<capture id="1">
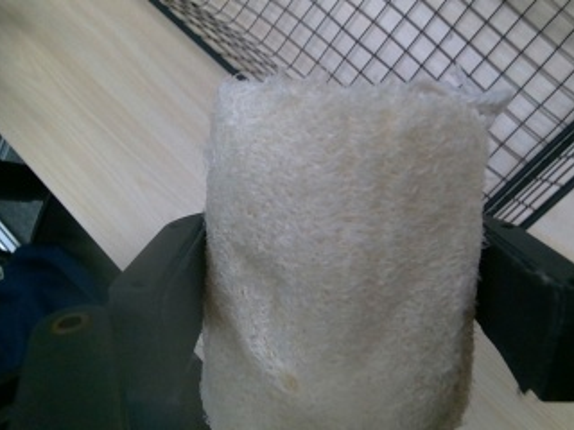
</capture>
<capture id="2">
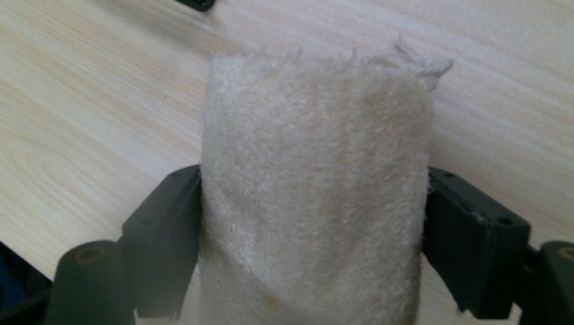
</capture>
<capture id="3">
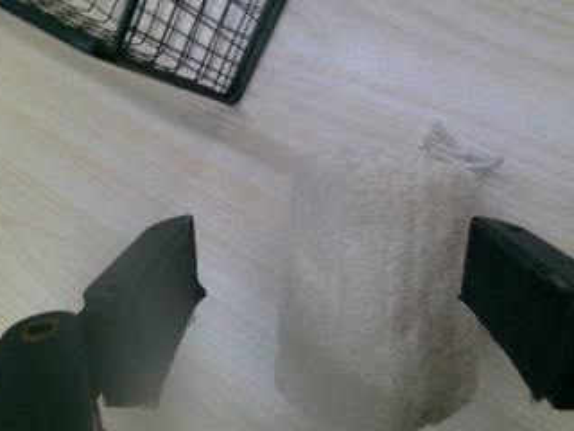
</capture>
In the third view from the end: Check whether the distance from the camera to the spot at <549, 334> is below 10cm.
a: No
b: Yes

b

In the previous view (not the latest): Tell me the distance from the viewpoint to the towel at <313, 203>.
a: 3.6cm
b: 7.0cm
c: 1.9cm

b

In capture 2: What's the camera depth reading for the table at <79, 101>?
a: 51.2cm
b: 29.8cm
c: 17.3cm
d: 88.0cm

c

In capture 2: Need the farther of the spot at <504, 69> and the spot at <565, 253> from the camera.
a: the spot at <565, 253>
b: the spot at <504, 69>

b

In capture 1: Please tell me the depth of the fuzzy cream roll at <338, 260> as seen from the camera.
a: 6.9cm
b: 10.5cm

a

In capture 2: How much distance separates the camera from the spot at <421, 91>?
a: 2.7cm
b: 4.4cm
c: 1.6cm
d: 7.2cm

d

